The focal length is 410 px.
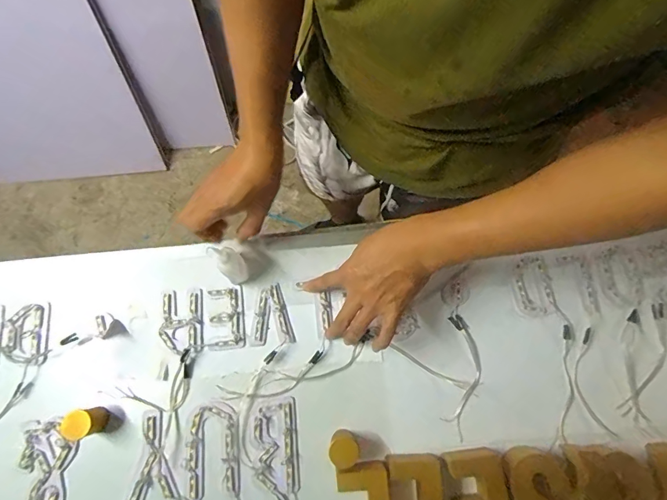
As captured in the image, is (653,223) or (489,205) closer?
(653,223)

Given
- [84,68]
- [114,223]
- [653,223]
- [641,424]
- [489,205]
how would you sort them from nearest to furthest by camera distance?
1. [653,223]
2. [489,205]
3. [641,424]
4. [114,223]
5. [84,68]

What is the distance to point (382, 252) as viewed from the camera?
438 millimetres

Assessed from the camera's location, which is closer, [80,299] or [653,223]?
[653,223]

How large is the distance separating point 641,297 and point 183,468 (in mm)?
610

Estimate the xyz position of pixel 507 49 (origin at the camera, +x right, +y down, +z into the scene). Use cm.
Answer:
(10.6, -12.3, 24.8)

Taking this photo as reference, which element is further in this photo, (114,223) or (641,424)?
(114,223)

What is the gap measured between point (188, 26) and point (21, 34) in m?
0.655

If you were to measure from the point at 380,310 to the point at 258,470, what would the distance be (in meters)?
0.242

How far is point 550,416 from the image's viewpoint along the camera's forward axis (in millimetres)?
496

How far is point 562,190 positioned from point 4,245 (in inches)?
62.03

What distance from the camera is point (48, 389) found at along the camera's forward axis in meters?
0.512

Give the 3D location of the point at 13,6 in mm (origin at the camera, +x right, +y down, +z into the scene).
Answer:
(-1079, -821, 1372)

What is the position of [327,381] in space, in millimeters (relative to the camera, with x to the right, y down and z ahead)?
(-7, 167, 516)

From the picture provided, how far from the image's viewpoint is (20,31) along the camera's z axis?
145.5 centimetres

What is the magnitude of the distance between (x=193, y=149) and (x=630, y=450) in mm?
1428

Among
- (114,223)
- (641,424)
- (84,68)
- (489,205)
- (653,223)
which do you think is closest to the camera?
(653,223)

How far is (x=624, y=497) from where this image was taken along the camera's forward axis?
45.9 cm

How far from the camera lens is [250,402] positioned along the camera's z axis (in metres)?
0.506

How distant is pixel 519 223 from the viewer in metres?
0.355

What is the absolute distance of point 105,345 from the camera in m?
0.518

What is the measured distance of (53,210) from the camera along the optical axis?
1356 mm

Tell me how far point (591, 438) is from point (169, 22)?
4.933 feet
